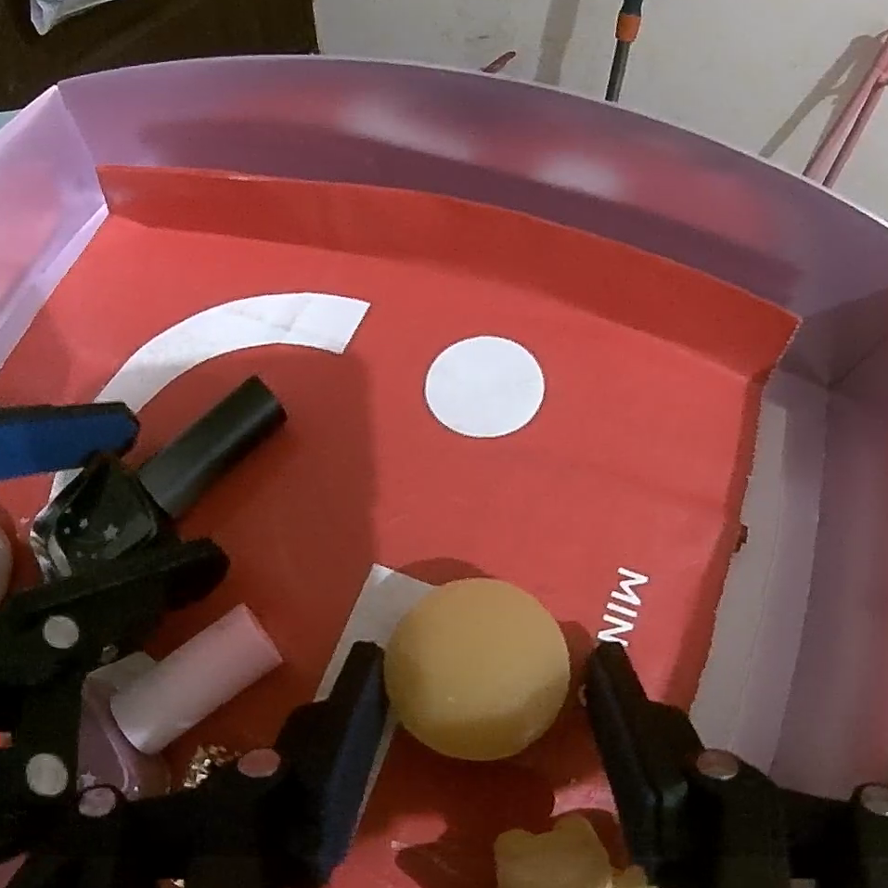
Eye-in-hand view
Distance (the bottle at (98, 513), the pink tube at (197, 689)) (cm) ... 5.0
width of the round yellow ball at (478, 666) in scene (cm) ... 3.7
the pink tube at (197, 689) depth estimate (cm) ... 10.9
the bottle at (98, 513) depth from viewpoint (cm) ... 11.6
